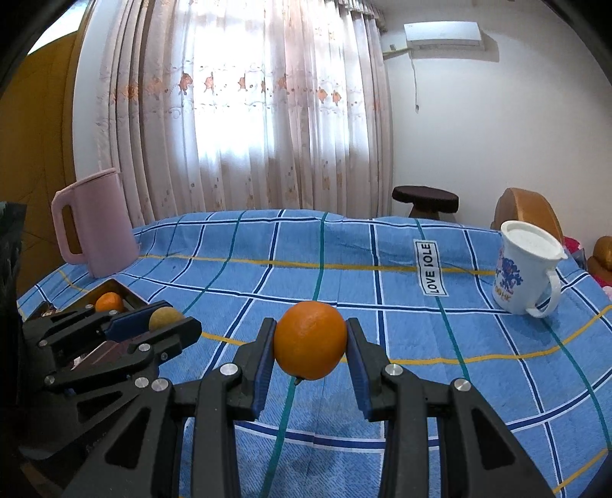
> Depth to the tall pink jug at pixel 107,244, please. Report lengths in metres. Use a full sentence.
From the lens, the tall pink jug at pixel 107,244 is about 0.347 metres away.
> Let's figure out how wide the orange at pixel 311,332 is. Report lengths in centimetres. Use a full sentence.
The orange at pixel 311,332 measures 3.3 centimetres across.
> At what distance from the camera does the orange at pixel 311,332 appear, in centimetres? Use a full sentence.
The depth of the orange at pixel 311,332 is 9.9 centimetres.
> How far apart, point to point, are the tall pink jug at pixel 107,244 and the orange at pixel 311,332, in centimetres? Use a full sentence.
Taking depth into account, the tall pink jug at pixel 107,244 and the orange at pixel 311,332 are 48.5 centimetres apart.
